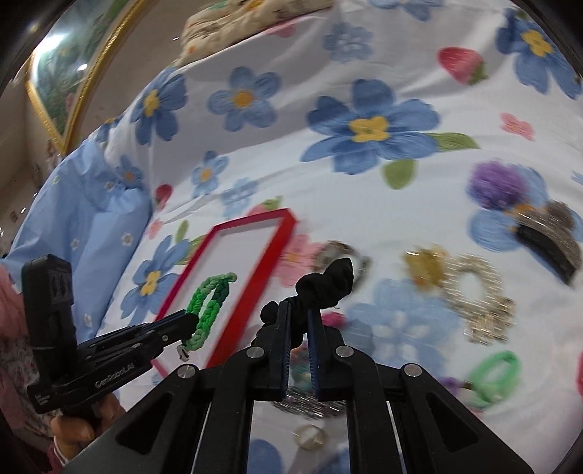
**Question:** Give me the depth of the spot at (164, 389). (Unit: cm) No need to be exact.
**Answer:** 5 cm

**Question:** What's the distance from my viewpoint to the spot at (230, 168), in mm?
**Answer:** 517 mm

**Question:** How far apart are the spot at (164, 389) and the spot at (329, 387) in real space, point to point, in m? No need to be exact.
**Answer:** 0.05 m

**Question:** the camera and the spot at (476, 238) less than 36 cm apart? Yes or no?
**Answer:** yes

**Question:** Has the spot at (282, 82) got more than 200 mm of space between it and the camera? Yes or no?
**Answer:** yes

